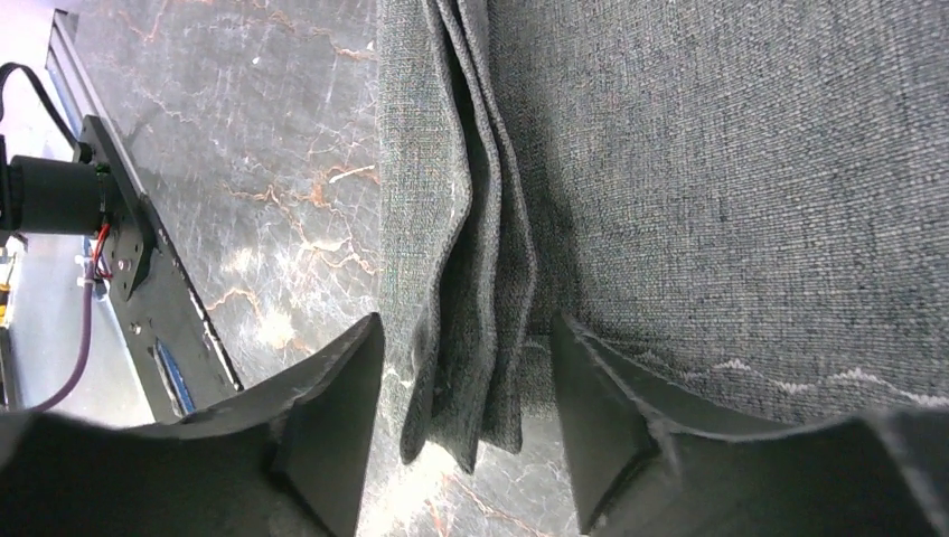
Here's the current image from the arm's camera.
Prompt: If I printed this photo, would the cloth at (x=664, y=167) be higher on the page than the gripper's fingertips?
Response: Yes.

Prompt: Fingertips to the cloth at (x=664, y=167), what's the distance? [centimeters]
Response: Around 8 centimeters to the cloth at (x=664, y=167).

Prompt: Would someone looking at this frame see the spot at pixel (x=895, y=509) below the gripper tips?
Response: Yes.

